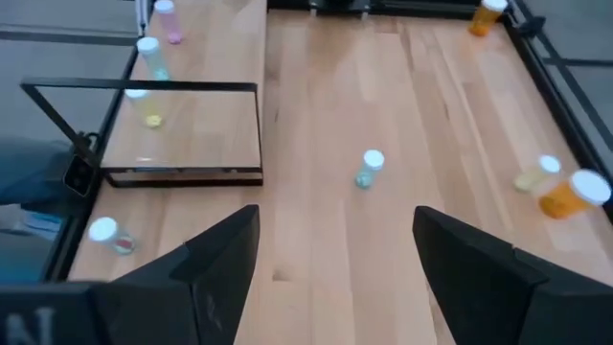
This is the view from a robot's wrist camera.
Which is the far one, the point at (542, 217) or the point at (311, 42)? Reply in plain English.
The point at (311, 42), I'd say.

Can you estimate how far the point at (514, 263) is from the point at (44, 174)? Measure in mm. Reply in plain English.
Straight line: 463 mm.

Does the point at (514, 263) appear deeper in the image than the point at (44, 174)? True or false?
False.

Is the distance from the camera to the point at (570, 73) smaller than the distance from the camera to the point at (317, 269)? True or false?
False.

